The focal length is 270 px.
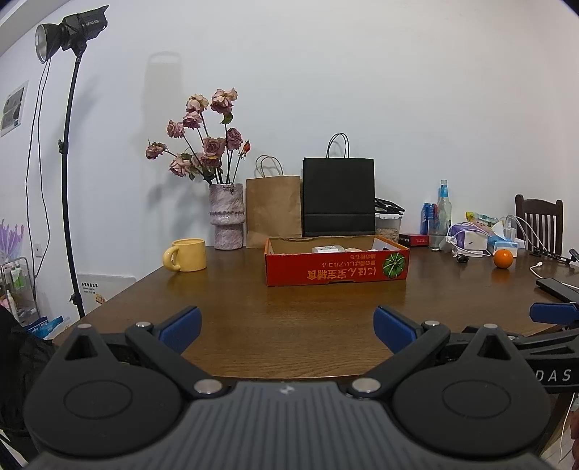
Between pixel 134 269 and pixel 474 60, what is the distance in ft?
6.450

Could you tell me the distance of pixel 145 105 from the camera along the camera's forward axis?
0.981 m

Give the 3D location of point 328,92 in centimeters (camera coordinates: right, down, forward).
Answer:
(15.8, -59.6, 95.9)

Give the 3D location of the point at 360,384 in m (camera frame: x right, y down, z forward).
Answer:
(0.018, 0.036, 0.060)

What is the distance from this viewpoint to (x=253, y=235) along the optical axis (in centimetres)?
100.0

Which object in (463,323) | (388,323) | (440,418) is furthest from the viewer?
(463,323)

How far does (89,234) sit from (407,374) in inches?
57.14

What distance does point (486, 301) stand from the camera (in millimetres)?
418

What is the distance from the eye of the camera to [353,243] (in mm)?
789

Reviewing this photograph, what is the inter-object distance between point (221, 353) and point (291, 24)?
1246 mm

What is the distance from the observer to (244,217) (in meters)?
0.990

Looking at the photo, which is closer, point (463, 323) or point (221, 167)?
point (463, 323)

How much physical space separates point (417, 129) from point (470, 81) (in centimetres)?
46.2

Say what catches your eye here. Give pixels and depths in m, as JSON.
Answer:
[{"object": "vase", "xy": [226, 217], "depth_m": 0.929}, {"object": "bench", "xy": [308, 325], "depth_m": 0.396}, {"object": "yellow mug", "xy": [188, 255], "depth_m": 0.677}]

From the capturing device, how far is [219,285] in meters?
0.579

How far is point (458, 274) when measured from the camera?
0.587m

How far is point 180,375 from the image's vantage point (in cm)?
6.2

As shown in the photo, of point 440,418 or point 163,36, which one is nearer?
point 440,418
